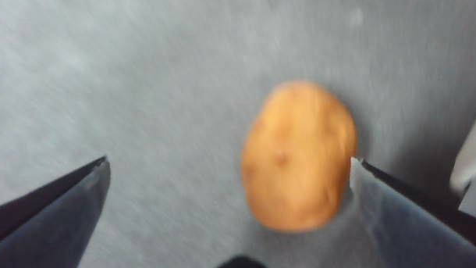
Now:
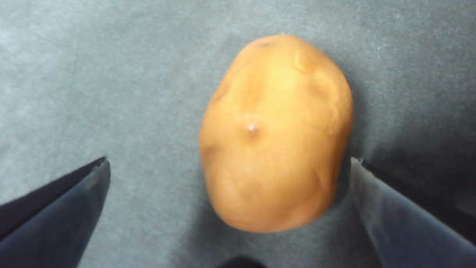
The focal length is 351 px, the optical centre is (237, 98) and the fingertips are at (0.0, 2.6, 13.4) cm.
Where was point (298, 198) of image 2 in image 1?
[312, 208]
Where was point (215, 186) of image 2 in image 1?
[253, 197]
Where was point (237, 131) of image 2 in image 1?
[271, 158]
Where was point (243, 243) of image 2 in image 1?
[267, 238]
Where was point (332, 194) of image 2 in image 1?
[337, 206]
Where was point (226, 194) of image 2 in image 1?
[261, 203]
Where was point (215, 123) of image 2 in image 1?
[255, 150]
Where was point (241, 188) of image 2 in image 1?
[272, 200]
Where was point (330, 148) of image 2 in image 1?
[337, 172]
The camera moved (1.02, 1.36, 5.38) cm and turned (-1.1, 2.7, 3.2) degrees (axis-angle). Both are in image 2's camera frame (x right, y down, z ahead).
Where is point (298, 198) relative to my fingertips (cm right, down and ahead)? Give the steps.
Match in image 1: (312, 208)
Lens distortion: small
With the camera's turn undone = (312, 208) rotated by (1.1, -2.7, -3.2) degrees = (300, 196)
Disparity in x = 300 - 298 = 2 px, too small to triangulate
Depth ~ 12.3 cm
Right of the camera = (x - centre x) * depth / focal length = (298 - 237) * 12.3 / 351 = 2.1 cm
Down from the camera = (y - centre y) * depth / focal length = (198 - 98) * 12.3 / 351 = 3.5 cm
Offset = (right, down, depth) - fingertips = (2.1, 3.5, 12.3) - (0.0, 2.6, 13.4) = (2.1, 0.9, -1.1) cm
Would the fingertips close on that exact spot? maybe
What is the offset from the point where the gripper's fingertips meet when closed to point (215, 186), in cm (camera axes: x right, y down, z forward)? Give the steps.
Match in image 1: (253, 197)
Lens distortion: small
With the camera's turn undone = (253, 197) rotated by (1.1, -2.7, -3.2) degrees = (242, 189)
Disparity in x = 242 - 215 = 27 px
Pixels from centre = 242 - 237 = 5 px
Depth = (focal length * move right - pixels from centre * move ahead) / disparity = (351 * 1.02 - 5 * 5.38) / 27 = (358.02 - 26.9) / 27 = 331.12 / 27 = 12.3 cm
Right of the camera = (x - centre x) * depth / focal length = (215 - 237) * 12.3 / 351 = -0.8 cm
Down from the camera = (y - centre y) * depth / focal length = (186 - 98) * 12.3 / 351 = 3.1 cm
Offset = (right, down, depth) - fingertips = (-0.8, 3.1, 12.3) - (0.0, 2.6, 13.4) = (-0.8, 0.5, -1.1) cm
Would the fingertips close on that exact spot? yes
